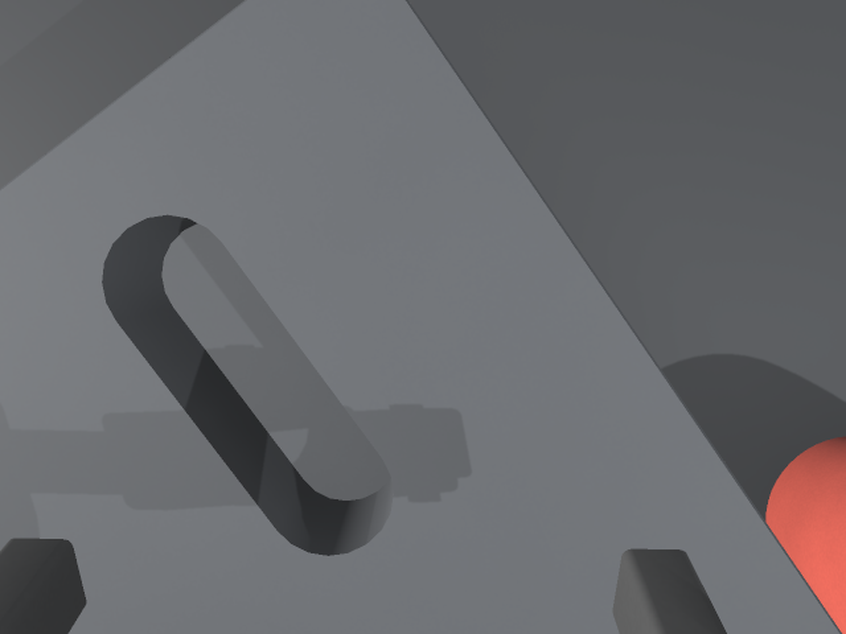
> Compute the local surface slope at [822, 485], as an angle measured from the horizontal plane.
Approximately 82 degrees
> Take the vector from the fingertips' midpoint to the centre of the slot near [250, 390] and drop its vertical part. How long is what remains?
Approximately 0.029 meters
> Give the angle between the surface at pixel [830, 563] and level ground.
Approximately 84 degrees
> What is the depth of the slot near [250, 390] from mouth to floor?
Approximately 0.028 meters
